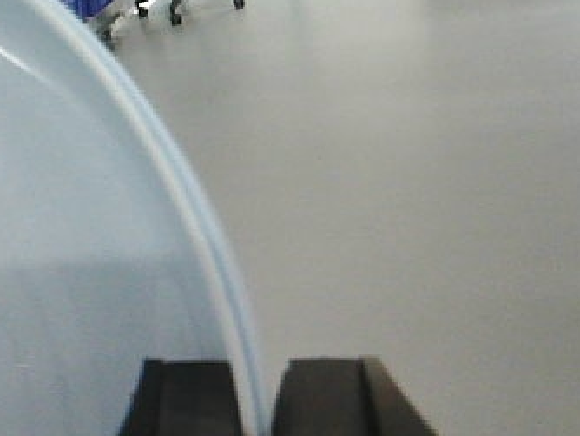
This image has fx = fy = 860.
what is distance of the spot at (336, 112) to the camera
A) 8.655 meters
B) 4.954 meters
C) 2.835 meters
C

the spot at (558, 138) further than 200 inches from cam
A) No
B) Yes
A

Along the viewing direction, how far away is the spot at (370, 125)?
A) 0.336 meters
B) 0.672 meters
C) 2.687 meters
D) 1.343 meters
C

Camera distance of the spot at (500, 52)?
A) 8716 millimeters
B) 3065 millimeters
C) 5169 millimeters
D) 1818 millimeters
B

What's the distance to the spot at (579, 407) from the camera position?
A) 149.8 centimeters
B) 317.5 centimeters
A

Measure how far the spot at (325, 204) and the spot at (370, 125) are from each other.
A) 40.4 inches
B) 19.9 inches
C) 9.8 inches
B

